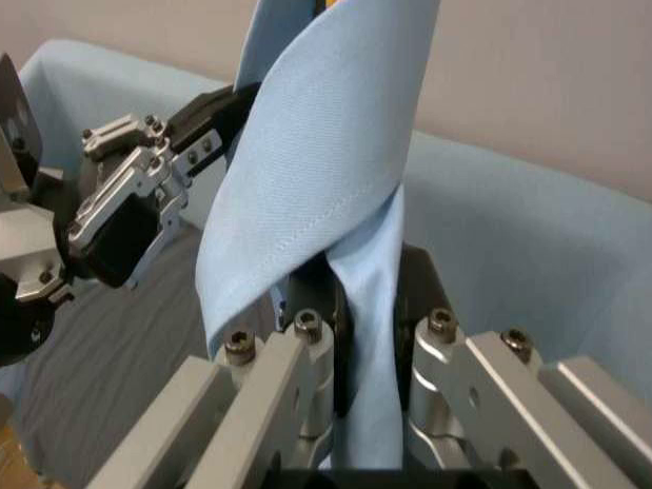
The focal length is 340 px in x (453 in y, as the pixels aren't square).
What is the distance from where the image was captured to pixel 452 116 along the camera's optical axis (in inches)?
26.88

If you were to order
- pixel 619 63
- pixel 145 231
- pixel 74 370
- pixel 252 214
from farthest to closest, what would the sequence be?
1. pixel 74 370
2. pixel 619 63
3. pixel 145 231
4. pixel 252 214

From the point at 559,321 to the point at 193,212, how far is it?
1000 mm

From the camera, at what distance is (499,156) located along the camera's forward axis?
0.64 m

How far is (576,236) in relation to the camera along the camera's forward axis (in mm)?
555

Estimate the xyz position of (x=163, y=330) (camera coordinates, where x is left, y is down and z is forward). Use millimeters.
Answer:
(447, 177, 930)

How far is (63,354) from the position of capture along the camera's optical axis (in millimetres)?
928

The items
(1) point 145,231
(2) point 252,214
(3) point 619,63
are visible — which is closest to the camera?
(2) point 252,214

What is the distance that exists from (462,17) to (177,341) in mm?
860

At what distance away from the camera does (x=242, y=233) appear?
0.406ft

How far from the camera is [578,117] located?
0.56 m

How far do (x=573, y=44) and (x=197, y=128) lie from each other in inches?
22.02

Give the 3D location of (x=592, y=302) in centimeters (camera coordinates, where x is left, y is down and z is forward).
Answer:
(-44.2, 7.3, 56.6)

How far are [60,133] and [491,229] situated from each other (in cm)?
147.6

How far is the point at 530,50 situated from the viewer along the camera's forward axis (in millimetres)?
556

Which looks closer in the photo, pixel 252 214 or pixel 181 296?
pixel 252 214

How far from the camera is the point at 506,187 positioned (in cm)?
61.4

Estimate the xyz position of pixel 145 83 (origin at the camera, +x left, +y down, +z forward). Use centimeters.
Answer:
(54.0, -36.1, 101.1)

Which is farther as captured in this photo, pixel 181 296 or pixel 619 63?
pixel 181 296

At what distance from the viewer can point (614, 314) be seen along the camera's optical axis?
21.07 inches

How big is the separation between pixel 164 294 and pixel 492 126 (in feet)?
2.98

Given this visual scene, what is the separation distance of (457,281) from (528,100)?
0.28 metres

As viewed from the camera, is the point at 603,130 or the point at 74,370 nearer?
the point at 603,130
